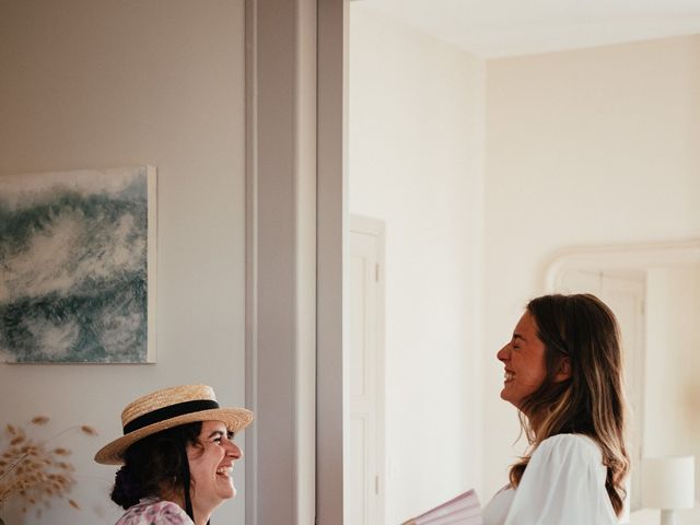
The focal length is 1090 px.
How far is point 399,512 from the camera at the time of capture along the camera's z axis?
5.25 meters

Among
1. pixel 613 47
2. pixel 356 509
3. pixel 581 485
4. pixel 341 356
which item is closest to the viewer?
pixel 581 485

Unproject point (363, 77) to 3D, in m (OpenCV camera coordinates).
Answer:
(0.06, -0.85, 5.00)

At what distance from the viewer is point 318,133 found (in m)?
2.90

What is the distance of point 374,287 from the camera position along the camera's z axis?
515 centimetres

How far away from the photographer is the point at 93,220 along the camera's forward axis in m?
3.03

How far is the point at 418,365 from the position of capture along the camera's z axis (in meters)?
5.48

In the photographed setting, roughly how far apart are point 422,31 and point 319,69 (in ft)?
9.07

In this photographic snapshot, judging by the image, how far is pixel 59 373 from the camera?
10.2 ft

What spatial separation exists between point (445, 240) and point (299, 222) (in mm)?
3086

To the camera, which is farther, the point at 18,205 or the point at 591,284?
the point at 591,284

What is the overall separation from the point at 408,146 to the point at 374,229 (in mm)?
564

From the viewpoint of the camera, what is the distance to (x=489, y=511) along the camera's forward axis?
7.22 feet

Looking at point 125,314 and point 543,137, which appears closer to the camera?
point 125,314

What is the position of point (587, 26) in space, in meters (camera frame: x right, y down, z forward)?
(1.17, -1.16, 5.38)

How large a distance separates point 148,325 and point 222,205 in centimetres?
39

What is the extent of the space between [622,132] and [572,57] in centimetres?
53

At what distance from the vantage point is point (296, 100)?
283 centimetres

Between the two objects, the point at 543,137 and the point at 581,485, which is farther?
the point at 543,137

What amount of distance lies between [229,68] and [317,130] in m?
0.30

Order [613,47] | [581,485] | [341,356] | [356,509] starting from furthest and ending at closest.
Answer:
[613,47] > [356,509] > [341,356] > [581,485]

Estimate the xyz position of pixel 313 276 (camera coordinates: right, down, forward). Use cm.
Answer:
(-10, 4, 287)

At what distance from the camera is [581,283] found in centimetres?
577
